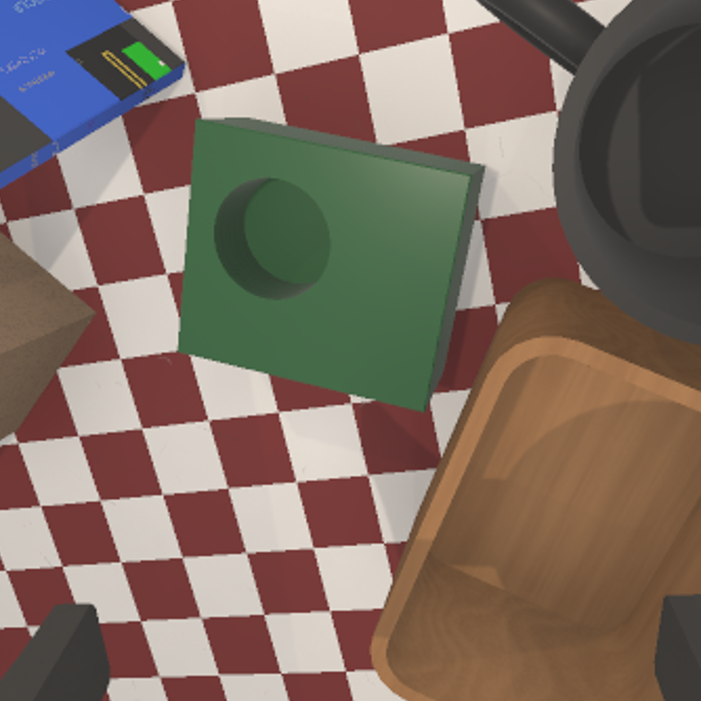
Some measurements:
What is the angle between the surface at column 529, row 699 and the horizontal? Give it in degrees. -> Approx. 90 deg.
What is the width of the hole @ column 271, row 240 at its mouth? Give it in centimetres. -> Approx. 3.5cm.
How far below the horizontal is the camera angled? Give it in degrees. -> Approx. 66 deg.
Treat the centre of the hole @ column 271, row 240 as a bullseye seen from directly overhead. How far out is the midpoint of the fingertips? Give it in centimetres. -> Approx. 7.0cm.
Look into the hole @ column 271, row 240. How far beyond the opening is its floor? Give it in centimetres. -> Approx. 2.1cm.
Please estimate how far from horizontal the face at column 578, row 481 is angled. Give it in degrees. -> Approx. 0 deg.
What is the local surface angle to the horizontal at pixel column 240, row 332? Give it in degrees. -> Approx. 0 deg.
